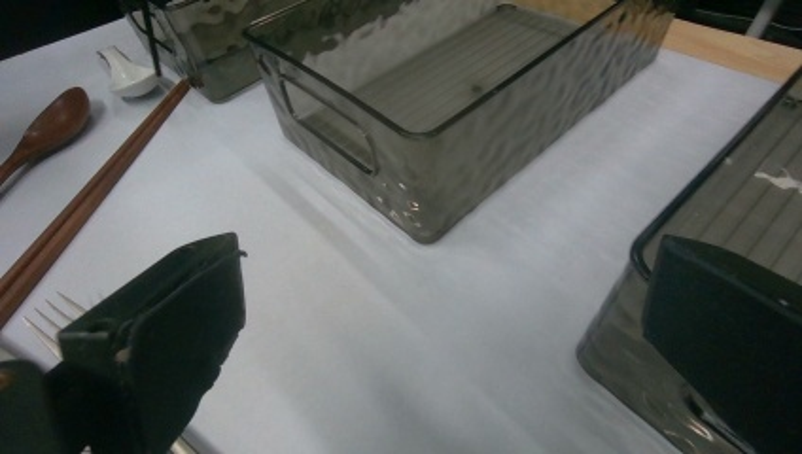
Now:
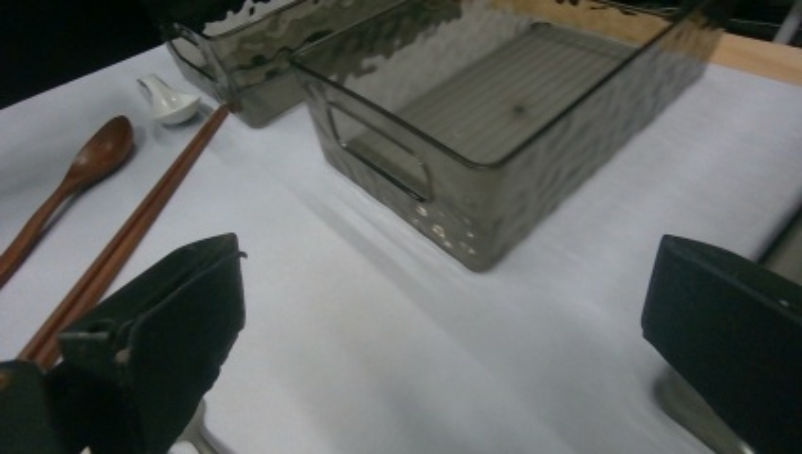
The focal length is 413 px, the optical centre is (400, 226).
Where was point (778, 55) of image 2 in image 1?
[729, 43]
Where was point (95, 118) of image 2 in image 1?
[52, 89]
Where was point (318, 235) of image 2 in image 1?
[272, 208]
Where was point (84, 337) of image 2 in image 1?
on the gripper
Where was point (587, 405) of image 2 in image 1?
[516, 367]
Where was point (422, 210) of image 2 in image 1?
[370, 183]
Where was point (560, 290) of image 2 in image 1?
[502, 261]
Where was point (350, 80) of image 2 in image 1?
[309, 56]
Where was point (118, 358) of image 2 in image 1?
on the gripper
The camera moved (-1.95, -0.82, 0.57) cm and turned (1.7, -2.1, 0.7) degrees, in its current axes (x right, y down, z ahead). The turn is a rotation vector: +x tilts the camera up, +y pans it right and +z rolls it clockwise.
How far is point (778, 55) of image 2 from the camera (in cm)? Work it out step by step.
Match in image 1: (729, 43)
Lens distortion: small
With the camera's turn undone = (729, 43) rotated by (-1.7, 2.1, -0.7) degrees = (748, 48)
Disparity in x = 748 − 778 = -30 px
Pixels from centre = 748 − 400 = 348 px
Depth = (focal length × move right − pixels from centre × move ahead) ÷ disparity = (413 × (-1.95) − 348 × 0.57) ÷ (-30) = (-805.35 − 198.36) ÷ (-30) = -1003.71 ÷ (-30) = 33.5 cm
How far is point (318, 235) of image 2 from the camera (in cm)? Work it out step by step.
Match in image 1: (272, 208)
Lens distortion: small
With the camera's turn undone = (272, 208) rotated by (-1.7, 2.1, -0.7) degrees = (288, 222)
Disparity in x = 288 − 318 = -30 px
Pixels from centre = 288 − 400 = -112 px
Depth = (focal length × move right − pixels from centre × move ahead) ÷ disparity = (413 × (-1.95) − (-112) × 0.57) ÷ (-30) = (-805.35 − (-63.84)) ÷ (-30) = -741.51 ÷ (-30) = 24.7 cm
